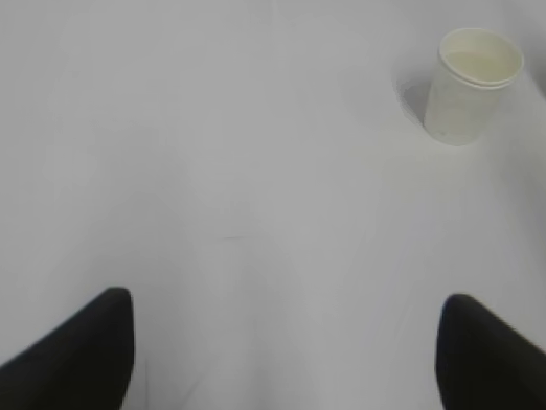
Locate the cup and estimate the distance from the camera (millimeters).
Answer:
(471, 86), 419 millimeters

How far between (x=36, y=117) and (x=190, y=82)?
150mm

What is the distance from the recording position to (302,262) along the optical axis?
1.318 ft

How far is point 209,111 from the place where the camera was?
501 mm

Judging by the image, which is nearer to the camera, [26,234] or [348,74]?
[26,234]

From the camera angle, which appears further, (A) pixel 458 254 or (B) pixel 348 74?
(B) pixel 348 74

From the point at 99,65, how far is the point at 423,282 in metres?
0.388

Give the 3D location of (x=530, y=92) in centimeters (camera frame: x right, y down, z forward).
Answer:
(27.1, -11.8, 53.5)

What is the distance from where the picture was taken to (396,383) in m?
0.347

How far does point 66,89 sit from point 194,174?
6.79 inches

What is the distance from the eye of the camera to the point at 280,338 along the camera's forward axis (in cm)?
36.4

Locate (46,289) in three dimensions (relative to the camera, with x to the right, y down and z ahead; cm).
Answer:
(-16.4, 6.0, 38.1)

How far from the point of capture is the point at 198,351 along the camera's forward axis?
1.169 ft

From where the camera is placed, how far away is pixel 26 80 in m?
0.519

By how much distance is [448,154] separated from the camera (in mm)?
476

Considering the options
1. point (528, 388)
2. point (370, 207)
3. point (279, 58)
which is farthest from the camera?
point (279, 58)

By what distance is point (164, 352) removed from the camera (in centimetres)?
35.6

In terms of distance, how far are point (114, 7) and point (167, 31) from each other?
81mm
